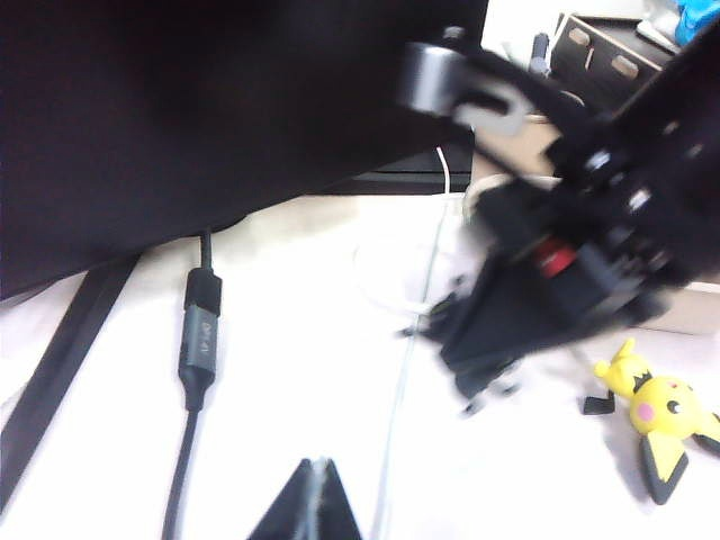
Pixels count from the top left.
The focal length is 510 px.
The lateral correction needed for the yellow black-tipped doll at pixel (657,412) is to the right.
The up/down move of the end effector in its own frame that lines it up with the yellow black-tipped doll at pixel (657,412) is 9cm down.
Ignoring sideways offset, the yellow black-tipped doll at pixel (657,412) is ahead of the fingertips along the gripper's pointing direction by 11cm.
